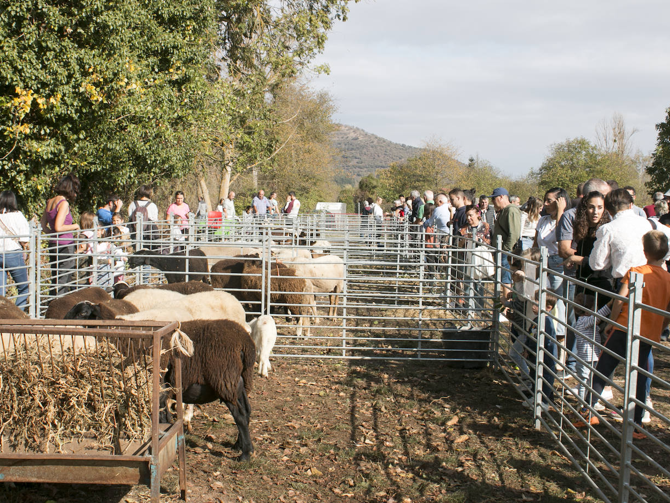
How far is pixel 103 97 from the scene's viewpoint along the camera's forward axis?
12375 mm

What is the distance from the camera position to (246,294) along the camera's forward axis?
9.09 meters

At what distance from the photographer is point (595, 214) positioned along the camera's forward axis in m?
6.00

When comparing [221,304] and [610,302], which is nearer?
[610,302]

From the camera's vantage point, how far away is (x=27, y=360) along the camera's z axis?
3571 millimetres

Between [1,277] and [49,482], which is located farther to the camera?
[1,277]

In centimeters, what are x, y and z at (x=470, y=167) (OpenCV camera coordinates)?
(1324, -818, 5437)

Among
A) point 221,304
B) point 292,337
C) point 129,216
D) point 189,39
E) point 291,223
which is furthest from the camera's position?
point 291,223

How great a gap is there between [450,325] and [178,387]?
651cm

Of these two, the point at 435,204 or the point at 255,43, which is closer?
the point at 435,204

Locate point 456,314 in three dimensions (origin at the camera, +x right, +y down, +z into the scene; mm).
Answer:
(2191, 1130, 10010)

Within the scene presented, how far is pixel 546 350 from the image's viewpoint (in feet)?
17.8

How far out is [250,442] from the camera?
197 inches

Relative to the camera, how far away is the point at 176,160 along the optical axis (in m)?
16.0

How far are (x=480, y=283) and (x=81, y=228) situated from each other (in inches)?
261

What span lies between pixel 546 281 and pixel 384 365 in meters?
2.93

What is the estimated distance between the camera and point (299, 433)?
5510 millimetres

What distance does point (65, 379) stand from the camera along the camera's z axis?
3574mm

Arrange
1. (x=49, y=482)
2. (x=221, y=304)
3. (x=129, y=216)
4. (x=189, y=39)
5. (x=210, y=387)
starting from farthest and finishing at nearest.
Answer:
(x=189, y=39) > (x=129, y=216) > (x=221, y=304) > (x=210, y=387) > (x=49, y=482)

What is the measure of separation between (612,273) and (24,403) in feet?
16.7

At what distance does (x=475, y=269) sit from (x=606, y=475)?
14.1 feet

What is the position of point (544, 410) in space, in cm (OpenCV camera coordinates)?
(211, 161, 563)

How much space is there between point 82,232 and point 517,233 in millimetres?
7222
